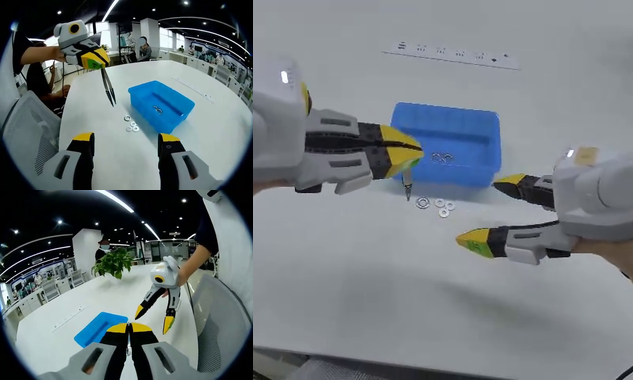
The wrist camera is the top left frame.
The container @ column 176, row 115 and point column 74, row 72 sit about 4.520 m from each other.
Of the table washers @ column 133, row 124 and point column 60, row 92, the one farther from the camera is point column 60, row 92.
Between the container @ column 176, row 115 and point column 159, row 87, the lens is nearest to the container @ column 176, row 115.
